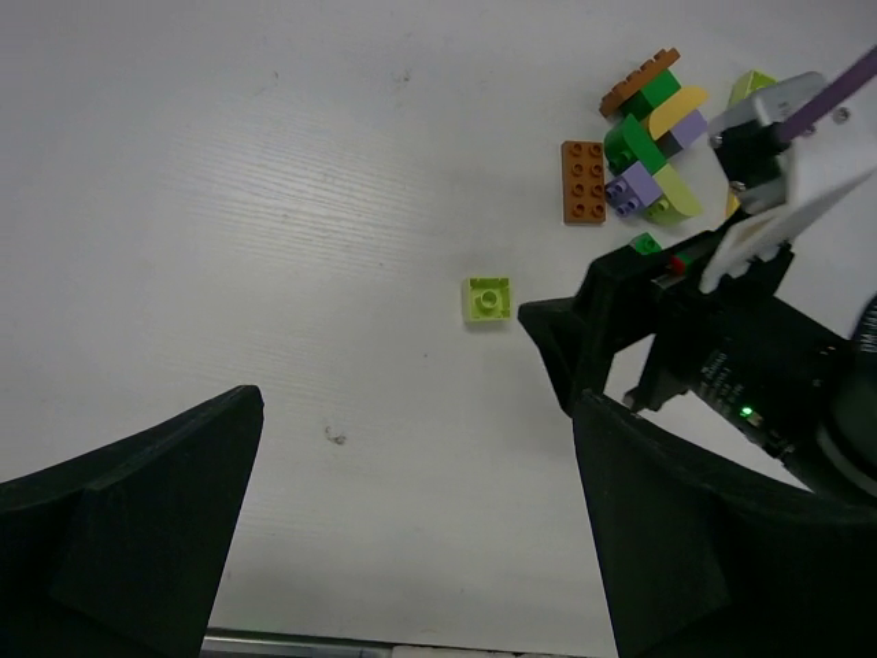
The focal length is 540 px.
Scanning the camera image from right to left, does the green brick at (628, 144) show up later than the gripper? no
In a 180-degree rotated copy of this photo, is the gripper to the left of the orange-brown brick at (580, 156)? no
